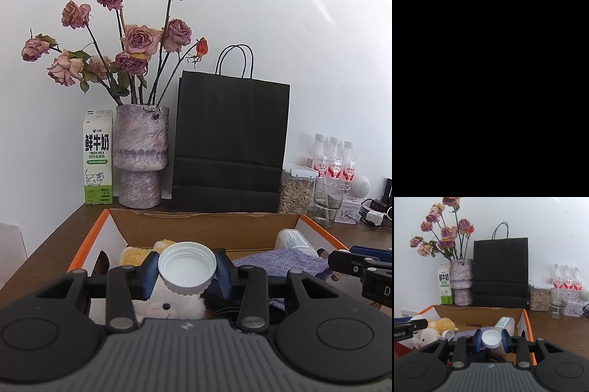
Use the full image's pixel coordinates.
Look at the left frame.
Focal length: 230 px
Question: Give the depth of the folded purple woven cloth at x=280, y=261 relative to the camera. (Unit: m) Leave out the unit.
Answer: 0.238

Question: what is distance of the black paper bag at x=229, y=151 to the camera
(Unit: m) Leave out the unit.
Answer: 0.497

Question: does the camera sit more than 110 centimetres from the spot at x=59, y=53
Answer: No.

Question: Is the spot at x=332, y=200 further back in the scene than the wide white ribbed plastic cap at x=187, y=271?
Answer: Yes.

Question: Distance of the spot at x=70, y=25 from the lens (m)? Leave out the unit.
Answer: 0.314

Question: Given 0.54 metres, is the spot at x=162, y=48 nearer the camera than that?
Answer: Yes.

